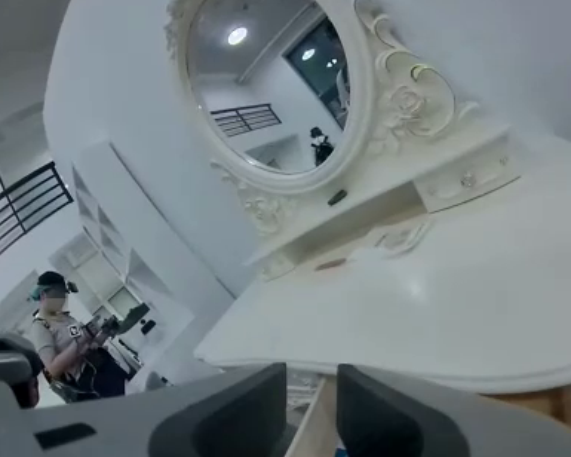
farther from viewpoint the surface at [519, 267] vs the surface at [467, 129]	surface at [467, 129]
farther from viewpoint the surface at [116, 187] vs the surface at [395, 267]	surface at [116, 187]
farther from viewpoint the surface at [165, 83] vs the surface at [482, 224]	surface at [165, 83]
